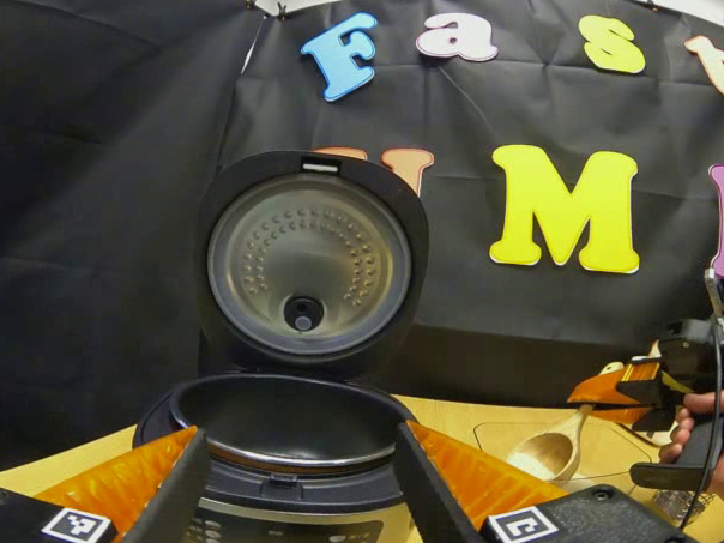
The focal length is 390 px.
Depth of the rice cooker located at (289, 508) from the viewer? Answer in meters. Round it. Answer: about 0.15 m
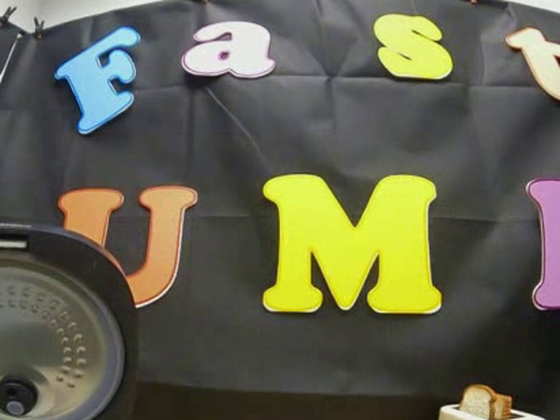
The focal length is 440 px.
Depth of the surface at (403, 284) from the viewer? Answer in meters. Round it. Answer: about 0.74 m
